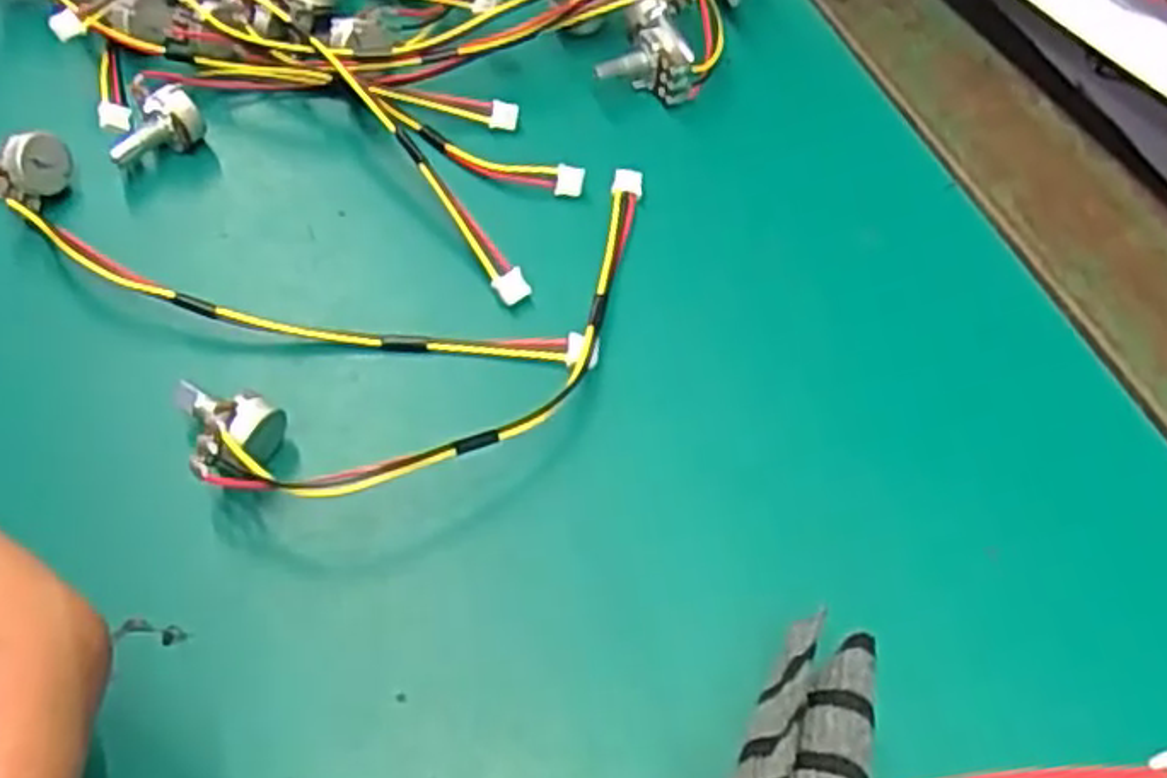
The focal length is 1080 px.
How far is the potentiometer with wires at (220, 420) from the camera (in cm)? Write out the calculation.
Edges: (190, 469), (624, 257)
Physical size ~ 10.9 cm
Size in the image = sqrt((624 - 190)**2 + (469 - 257)**2) = 483 px
Depth = focal length * physical size / size in the image = 1080 * 10.9 / 483 = 24.4 cm
